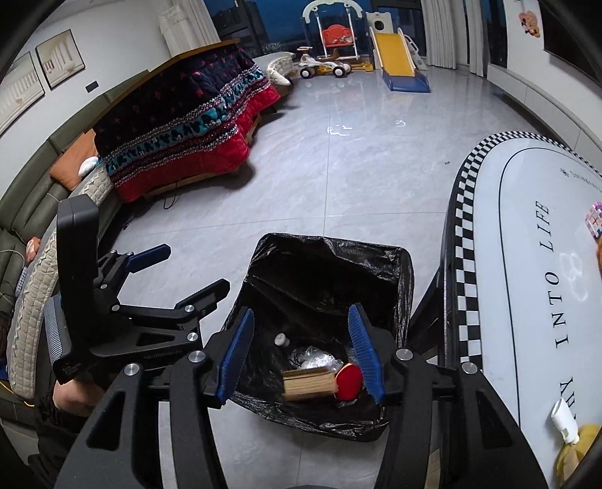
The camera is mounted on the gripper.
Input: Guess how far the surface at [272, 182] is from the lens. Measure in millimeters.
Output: 984mm
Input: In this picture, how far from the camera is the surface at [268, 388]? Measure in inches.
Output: 17in
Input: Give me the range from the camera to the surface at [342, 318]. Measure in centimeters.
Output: 49cm
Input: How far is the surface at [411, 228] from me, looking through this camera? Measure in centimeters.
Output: 69cm
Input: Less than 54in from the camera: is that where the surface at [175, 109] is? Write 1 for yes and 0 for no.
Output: 1
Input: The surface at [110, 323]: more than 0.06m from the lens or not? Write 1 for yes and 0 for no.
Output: 1
